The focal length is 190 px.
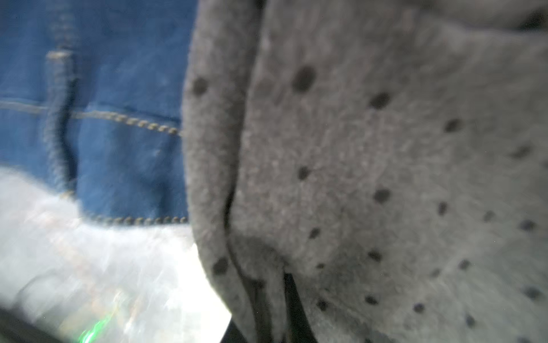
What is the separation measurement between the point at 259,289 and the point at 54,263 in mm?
188

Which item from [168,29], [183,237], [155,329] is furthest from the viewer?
[155,329]

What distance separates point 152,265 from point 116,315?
6.3 centimetres

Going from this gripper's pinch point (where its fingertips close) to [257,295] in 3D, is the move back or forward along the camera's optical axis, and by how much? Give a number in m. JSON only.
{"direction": "back", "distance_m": 0.021}

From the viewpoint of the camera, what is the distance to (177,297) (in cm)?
12.6

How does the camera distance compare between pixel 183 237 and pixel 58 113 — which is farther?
pixel 183 237

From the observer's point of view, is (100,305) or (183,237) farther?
(100,305)

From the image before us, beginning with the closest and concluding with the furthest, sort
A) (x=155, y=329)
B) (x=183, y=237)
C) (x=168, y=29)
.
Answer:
1. (x=168, y=29)
2. (x=183, y=237)
3. (x=155, y=329)

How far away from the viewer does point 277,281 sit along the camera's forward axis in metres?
0.080

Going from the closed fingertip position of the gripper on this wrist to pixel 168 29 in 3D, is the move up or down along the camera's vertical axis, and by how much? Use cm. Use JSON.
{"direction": "up", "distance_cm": 9.7}

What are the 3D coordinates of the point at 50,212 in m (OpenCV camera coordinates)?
(-0.164, 0.029, 0.143)

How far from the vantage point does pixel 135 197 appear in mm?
73

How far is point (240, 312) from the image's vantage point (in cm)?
6.7

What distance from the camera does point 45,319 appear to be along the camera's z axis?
0.176m

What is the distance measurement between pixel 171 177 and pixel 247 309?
0.054 m

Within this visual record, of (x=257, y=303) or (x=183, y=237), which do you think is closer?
(x=257, y=303)

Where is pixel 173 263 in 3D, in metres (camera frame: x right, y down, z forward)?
(-0.061, 0.055, 0.122)

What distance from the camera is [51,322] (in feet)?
0.574

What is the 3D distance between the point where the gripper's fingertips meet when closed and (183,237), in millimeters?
58

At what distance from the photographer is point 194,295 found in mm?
122

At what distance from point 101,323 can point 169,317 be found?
0.244ft

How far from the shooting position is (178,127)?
0.070m

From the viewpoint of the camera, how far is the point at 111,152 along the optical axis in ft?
0.229

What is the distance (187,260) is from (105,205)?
2.43 inches

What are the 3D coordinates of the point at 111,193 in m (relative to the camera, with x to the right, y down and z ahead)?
(-0.059, 0.008, 0.071)

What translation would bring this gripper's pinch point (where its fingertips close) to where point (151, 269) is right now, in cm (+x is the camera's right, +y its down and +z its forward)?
(-7.9, 1.0, 3.3)

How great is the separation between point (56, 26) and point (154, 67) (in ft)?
0.147
